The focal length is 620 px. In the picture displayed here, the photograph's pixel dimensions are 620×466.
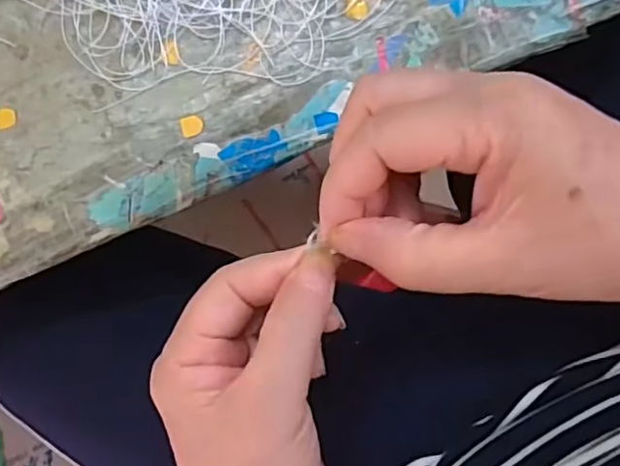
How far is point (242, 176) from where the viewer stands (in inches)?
12.14

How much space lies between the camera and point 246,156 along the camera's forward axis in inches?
11.95

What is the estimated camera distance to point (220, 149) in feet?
0.991

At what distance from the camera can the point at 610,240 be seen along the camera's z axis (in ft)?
0.601

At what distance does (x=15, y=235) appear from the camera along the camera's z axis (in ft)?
1.021

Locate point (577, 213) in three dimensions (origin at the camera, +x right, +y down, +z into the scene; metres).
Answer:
(0.075, -0.006, 0.182)

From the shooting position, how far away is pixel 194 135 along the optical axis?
0.992 feet

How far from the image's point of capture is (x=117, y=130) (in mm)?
306

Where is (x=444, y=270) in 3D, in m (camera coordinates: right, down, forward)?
(0.040, 0.011, 0.194)

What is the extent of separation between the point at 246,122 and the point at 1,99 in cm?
13.2

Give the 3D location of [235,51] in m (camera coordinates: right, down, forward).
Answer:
(-0.038, -0.090, 0.300)

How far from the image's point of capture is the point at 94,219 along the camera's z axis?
0.308 m

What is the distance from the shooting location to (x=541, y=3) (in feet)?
0.966
